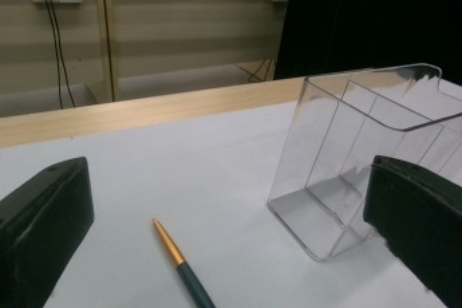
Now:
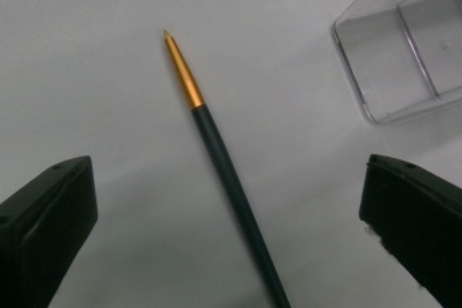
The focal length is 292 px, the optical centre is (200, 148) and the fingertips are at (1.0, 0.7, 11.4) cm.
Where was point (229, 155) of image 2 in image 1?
[212, 300]
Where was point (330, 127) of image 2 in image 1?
[287, 269]
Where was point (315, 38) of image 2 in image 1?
[257, 211]
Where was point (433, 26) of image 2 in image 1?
[333, 194]
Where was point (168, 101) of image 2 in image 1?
[157, 264]
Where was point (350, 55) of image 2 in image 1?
[285, 219]
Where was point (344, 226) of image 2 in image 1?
out of view
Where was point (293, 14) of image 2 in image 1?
[239, 199]
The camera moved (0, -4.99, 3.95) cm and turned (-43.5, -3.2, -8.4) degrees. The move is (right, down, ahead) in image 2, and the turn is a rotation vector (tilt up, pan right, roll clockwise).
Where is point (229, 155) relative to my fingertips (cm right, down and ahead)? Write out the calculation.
Match in image 1: (212, 300)
Lens distortion: small
Corrected for the turn = (212, 300) rotated by (43.5, 3.2, 8.4) degrees = (223, 66)
Disparity in y = 66 - 155 = -89 px
Pixels from centre = 66 - 148 = -82 px
Depth = (focal length * move down - pixels from centre * move ahead) / disparity = (292 * (-4.99) - (-82) * 3.95) / (-89) = (-1457.08 - (-323.9)) / (-89) = -1133.18 / (-89) = 12.7 cm
Right of the camera = (x - centre x) * depth / focal length = (229 - 200) * 12.7 / 292 = 1.3 cm
Down from the camera = (y - centre y) * depth / focal length = (155 - 148) * 12.7 / 292 = 0.3 cm
From the fingertips = (right, down, depth) - fingertips = (1.3, 0.3, 12.7) - (1.0, 0.7, 11.4) = (0.3, -0.4, 1.3) cm
Between the fingers? no
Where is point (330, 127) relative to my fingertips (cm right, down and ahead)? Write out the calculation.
Match in image 1: (287, 269)
Lens distortion: small
Corrected for the turn = (287, 269) rotated by (43.5, 3.2, 8.4) degrees = (301, 50)
Disparity in y = 50 - 127 = -77 px
Pixels from centre = 50 - 148 = -98 px
Depth = (focal length * move down - pixels from centre * move ahead) / disparity = (292 * (-4.99) - (-98) * 3.95) / (-77) = (-1457.08 - (-387.1)) / (-77) = -1069.98 / (-77) = 13.9 cm
Right of the camera = (x - centre x) * depth / focal length = (330 - 200) * 13.9 / 292 = 6.2 cm
Down from the camera = (y - centre y) * depth / focal length = (127 - 148) * 13.9 / 292 = -1.0 cm
From the fingertips = (right, down, depth) - fingertips = (6.2, -1.0, 13.9) - (1.0, 0.7, 11.4) = (5.2, -1.7, 2.5) cm
Between the fingers? no
